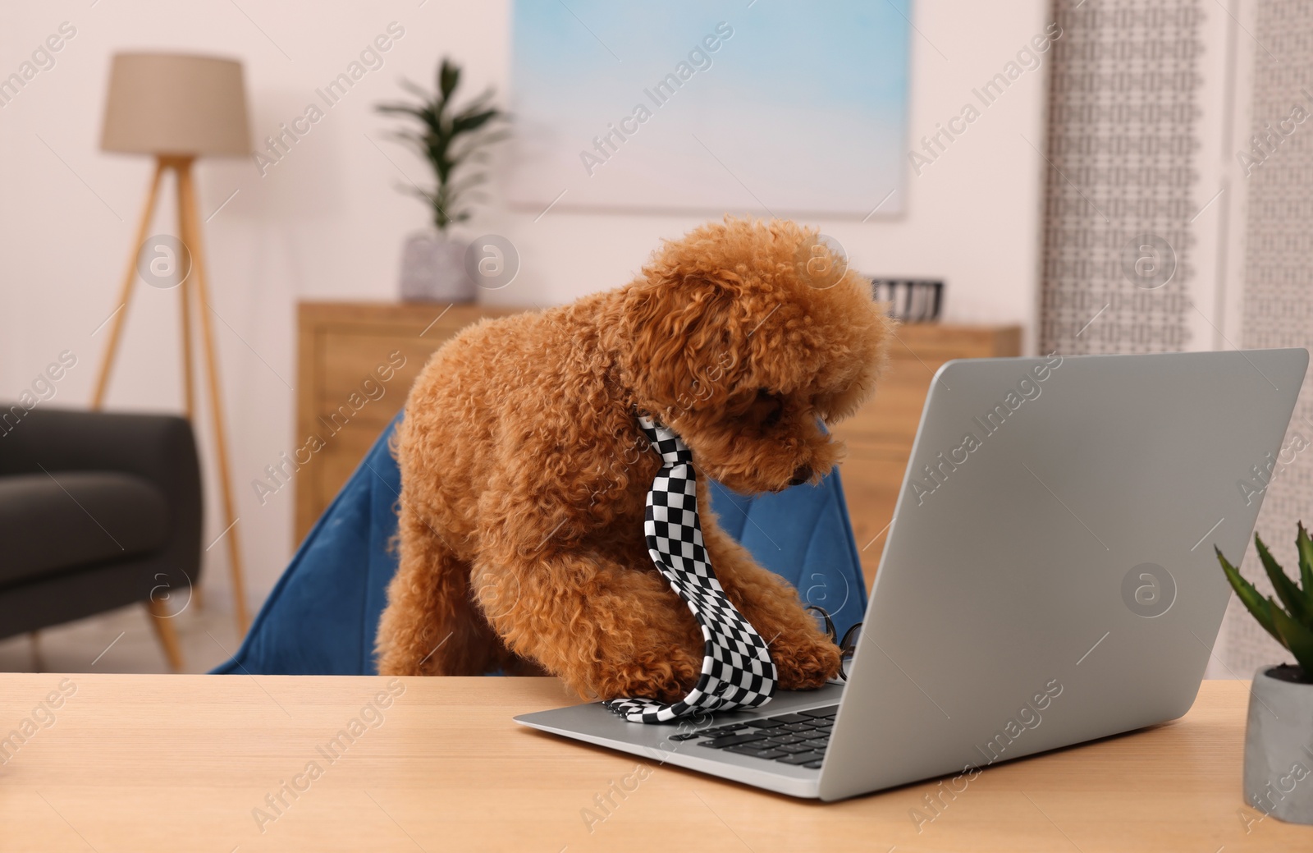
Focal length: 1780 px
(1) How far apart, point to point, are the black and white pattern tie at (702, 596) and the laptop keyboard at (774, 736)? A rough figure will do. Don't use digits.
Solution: Fifteen centimetres.
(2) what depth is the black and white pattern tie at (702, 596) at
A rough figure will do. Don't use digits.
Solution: One hundred forty-four centimetres.
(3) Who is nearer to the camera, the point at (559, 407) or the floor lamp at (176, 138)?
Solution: The point at (559, 407).
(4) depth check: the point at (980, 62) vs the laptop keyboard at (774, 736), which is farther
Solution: The point at (980, 62).
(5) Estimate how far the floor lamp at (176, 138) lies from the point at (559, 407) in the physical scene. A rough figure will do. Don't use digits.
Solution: Two hundred sixty-four centimetres.
